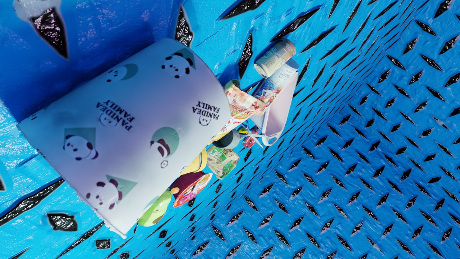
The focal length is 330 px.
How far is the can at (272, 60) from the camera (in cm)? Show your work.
Edges: (258, 72), (292, 42)
Actual size parallel to the image plane ≈ 12.8 cm
Size in the image = √((292 - 258)² + (72 - 42)²) = 45 px
Distance from the camera = focal length · actual size / size in the image = 330 · 12.8 / 45 = 93.9 cm
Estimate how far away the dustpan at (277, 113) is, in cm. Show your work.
Edges: (251, 120), (298, 73)
Actual size parallel to the image plane ≈ 25.1 cm
Size in the image = √((298 - 251)² + (120 - 73)²) = 66 px
Distance from the camera = focal length · actual size / size in the image = 330 · 25.1 / 66 = 125.5 cm
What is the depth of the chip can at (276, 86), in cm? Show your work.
Edges: (293, 59), (260, 100)
Actual size parallel to the image plane ≈ 17.3 cm
Size in the image = √((293 - 260)² + (100 - 59)²) = 53 px
Distance from the camera = focal length · actual size / size in the image = 330 · 17.3 / 53 = 107.7 cm
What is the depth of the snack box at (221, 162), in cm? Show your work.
Edges: (209, 147), (231, 170)
Actual size parallel to the image plane ≈ 12.3 cm
Size in the image = √((231 - 209)² + (170 - 147)²) = 32 px
Distance from the camera = focal length · actual size / size in the image = 330 · 12.3 / 32 = 126.8 cm
